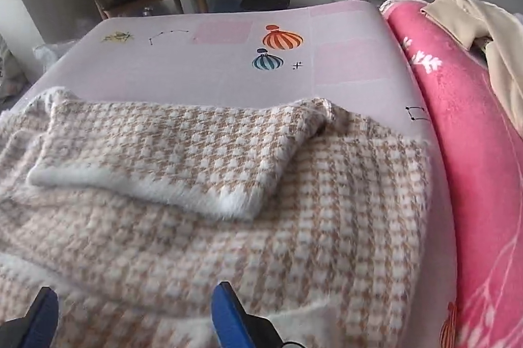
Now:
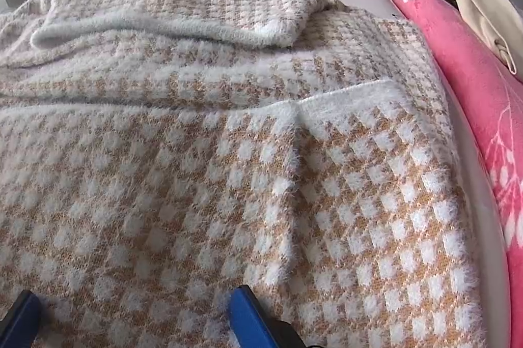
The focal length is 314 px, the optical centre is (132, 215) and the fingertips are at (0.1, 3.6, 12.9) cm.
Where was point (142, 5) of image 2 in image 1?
[123, 145]
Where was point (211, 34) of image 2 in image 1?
[175, 203]
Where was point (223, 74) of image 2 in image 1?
[164, 277]
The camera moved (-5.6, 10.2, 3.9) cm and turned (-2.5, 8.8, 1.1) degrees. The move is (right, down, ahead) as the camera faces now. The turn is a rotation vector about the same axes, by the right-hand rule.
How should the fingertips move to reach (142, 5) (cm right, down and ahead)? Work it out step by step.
In image 1: (123, 145)
Lens distortion: too large to triangulate
Estimated depth ~ 21.4 cm
Right of the camera ~ 0.8 cm
Down from the camera ~ -17.1 cm
From the fingertips = (right, down, depth) - fingertips = (0.8, -17.1, 21.4) - (0.1, 3.6, 12.9) = (0.7, -20.7, 8.5) cm
Between the fingers? no
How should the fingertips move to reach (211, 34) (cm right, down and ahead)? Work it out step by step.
In image 1: (175, 203)
Lens distortion: too large to triangulate
Estimated depth ~ 18.0 cm
Right of the camera ~ 5.3 cm
Down from the camera ~ -12.2 cm
From the fingertips = (right, down, depth) - fingertips = (5.3, -12.2, 18.0) - (0.1, 3.6, 12.9) = (5.2, -15.8, 5.1) cm
Between the fingers? no
